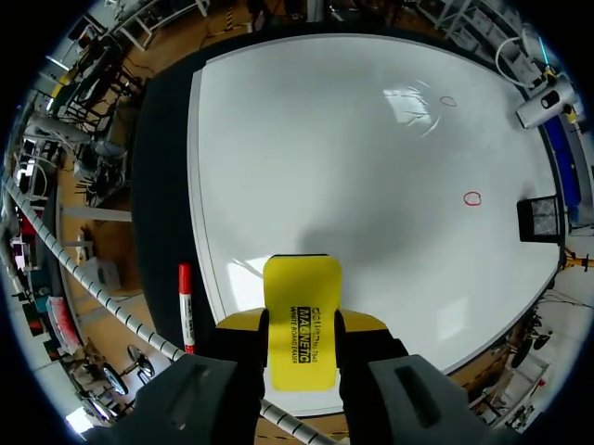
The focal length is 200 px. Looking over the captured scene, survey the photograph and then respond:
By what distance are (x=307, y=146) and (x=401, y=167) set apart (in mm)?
108

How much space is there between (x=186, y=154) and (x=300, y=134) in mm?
149

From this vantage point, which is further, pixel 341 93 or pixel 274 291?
pixel 341 93

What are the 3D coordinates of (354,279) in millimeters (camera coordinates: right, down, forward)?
(54, 55, 195)

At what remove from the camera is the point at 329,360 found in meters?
0.101

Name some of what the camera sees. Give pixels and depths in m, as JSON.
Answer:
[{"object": "marker", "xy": [187, 306], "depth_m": 0.200}, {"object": "eraser", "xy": [303, 320], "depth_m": 0.104}]

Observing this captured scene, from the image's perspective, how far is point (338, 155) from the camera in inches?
7.81

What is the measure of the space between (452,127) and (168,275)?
44.6 cm

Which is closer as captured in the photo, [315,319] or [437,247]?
[315,319]

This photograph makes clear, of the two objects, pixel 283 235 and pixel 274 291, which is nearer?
pixel 274 291

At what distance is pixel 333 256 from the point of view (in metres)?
0.196

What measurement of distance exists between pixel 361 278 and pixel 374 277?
0.015 m

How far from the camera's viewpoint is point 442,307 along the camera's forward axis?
0.187 metres

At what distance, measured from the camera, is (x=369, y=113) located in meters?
0.198

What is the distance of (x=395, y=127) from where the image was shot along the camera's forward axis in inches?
7.70

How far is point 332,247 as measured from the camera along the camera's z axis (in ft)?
0.645

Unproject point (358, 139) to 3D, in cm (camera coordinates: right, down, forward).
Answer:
(6.4, -9.8, 19.8)

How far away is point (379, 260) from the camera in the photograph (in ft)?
0.636
